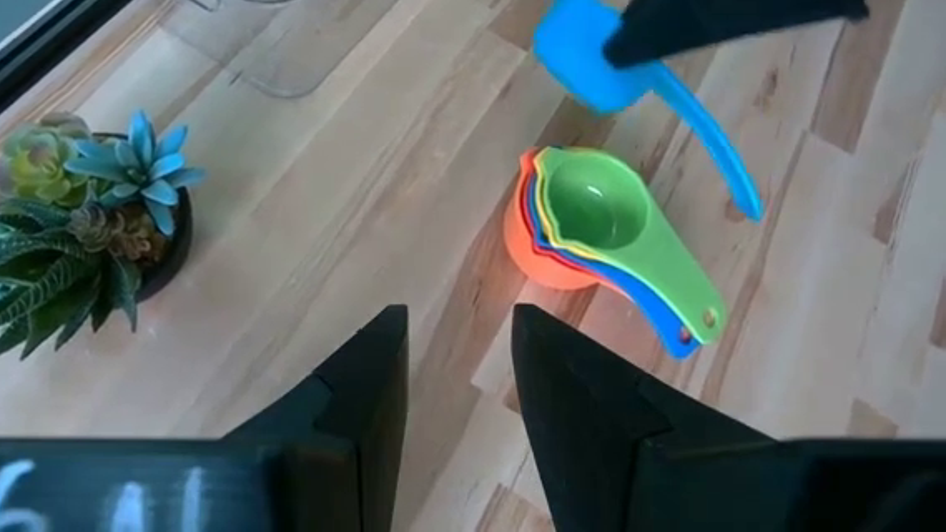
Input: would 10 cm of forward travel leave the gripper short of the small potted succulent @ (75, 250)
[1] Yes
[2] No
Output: 1
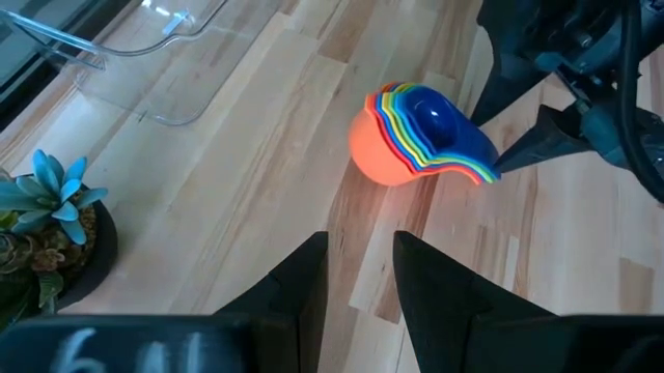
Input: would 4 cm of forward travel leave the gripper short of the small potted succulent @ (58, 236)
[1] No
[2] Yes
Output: 2
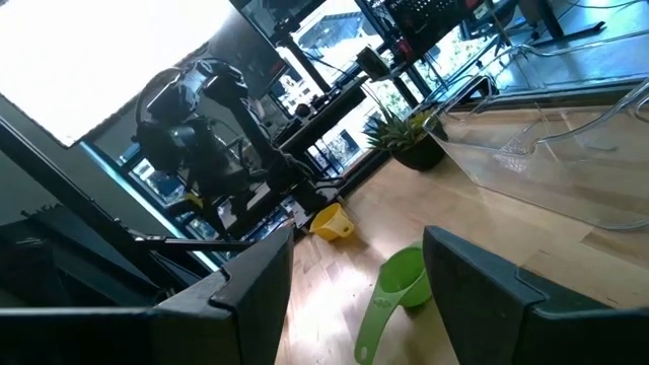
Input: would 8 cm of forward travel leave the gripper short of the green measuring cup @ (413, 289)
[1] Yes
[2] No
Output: 1
